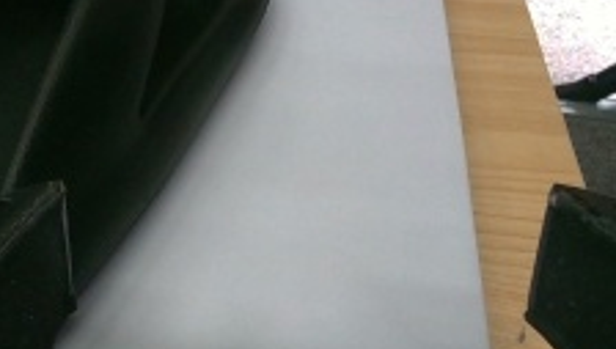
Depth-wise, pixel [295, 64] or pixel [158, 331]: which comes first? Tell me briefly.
Closer: pixel [158, 331]
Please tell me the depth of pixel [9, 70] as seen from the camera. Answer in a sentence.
I'd say 17.6 centimeters.
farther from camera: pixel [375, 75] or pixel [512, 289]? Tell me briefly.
pixel [375, 75]
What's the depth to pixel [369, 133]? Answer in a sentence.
It's about 19.8 centimeters away.
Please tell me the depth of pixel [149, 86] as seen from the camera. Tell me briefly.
Roughly 16.2 centimeters.
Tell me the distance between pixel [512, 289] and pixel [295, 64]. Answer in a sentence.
The distance is about 10.8 centimeters.
